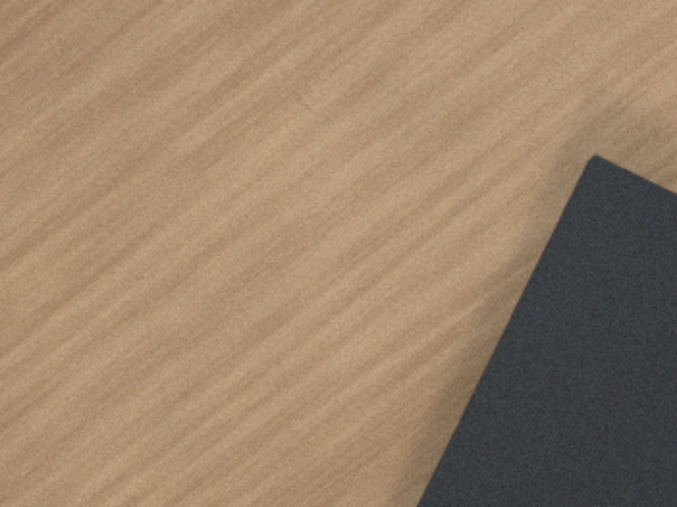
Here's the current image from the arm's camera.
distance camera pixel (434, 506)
Somewhere near 19.3 centimeters.
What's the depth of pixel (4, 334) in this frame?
Looks like 21.3 centimeters.
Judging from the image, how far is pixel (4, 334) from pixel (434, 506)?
Estimated: 10.6 centimeters.
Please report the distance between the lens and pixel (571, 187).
The depth is 20.2 centimeters.
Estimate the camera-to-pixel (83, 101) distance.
Around 21.4 centimeters.
